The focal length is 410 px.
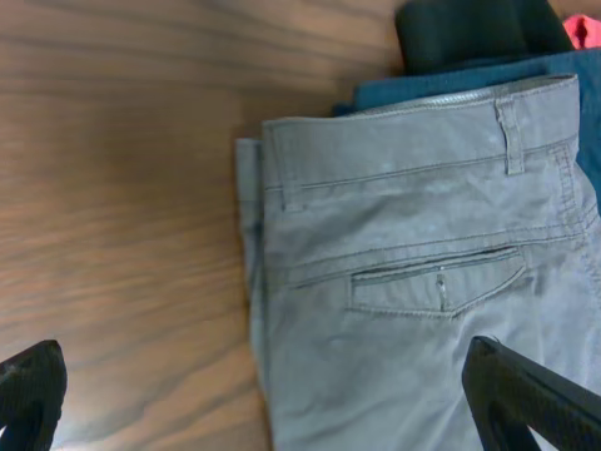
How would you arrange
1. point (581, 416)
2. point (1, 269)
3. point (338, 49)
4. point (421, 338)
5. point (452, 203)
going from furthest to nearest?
point (338, 49) → point (452, 203) → point (421, 338) → point (1, 269) → point (581, 416)

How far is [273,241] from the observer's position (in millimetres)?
210

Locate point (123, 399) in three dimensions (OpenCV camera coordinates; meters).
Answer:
(-0.091, 0.089, 0.199)

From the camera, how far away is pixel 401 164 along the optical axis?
0.759 feet

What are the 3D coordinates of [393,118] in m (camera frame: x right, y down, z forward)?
(0.052, -0.061, 0.237)

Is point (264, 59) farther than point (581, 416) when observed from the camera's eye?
Yes

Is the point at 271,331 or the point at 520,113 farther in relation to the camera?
the point at 520,113

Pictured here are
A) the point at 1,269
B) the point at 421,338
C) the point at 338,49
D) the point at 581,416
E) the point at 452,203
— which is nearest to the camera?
the point at 581,416

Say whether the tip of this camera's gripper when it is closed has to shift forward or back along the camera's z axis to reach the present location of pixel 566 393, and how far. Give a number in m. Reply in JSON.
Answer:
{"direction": "back", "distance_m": 0.023}

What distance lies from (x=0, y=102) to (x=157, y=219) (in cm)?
9.4

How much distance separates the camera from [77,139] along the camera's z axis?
0.20 m

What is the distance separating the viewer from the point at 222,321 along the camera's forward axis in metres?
0.23

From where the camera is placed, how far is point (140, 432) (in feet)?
0.66

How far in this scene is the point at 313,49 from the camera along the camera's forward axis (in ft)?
0.88

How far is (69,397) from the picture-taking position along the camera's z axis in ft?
0.62

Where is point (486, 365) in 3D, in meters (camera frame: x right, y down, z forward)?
(0.039, 0.030, 0.091)

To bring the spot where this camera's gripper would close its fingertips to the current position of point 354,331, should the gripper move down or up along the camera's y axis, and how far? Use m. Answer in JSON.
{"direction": "down", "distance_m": 0.020}

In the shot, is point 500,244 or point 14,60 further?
point 500,244

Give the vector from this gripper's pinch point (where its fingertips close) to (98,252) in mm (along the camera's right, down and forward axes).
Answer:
(-94, -21, 105)

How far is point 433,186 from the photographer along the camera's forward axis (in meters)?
0.24

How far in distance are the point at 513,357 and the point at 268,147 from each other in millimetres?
161

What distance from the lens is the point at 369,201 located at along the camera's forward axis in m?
0.22

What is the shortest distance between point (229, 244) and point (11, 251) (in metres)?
0.11

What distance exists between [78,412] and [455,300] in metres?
0.21

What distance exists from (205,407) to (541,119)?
26.6 cm

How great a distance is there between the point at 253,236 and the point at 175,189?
0.05 meters

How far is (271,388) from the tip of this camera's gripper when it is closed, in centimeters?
12.2
